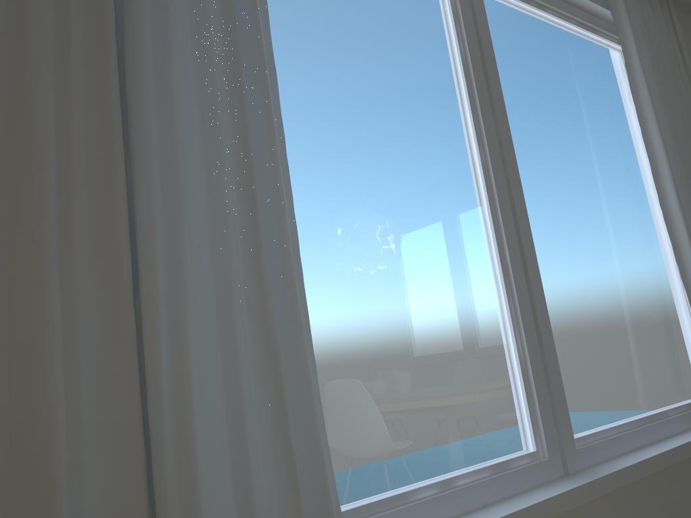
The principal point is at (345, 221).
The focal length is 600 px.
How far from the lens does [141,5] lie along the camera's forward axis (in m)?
1.21

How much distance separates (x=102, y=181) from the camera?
1094 millimetres

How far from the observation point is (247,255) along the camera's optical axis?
121cm

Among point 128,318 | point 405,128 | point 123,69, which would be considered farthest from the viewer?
point 405,128

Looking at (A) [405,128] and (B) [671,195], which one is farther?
(B) [671,195]

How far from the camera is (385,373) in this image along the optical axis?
1.59m

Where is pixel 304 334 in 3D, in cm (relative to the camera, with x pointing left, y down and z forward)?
(9, 25, 132)

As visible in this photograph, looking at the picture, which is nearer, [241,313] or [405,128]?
[241,313]

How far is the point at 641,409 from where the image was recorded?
229 cm

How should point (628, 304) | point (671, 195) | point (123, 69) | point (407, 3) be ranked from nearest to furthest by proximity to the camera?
point (123, 69), point (407, 3), point (628, 304), point (671, 195)

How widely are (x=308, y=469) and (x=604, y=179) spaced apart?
198 cm

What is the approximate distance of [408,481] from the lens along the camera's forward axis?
1.54m

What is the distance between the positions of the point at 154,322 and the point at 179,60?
0.55m

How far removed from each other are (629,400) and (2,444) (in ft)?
6.95

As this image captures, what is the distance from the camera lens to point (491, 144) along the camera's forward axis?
6.89 feet

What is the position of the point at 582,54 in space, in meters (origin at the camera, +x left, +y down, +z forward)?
(-1.11, -0.78, 2.80)

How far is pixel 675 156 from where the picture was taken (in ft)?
8.82

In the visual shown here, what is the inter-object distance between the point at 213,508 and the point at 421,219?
3.49 feet

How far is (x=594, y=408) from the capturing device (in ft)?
6.91

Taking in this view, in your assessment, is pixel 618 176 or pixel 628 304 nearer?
pixel 628 304

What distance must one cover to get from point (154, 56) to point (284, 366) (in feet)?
2.25

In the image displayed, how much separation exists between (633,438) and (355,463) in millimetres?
1241

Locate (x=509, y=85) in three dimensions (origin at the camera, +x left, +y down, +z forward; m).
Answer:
(-0.64, -0.53, 2.34)
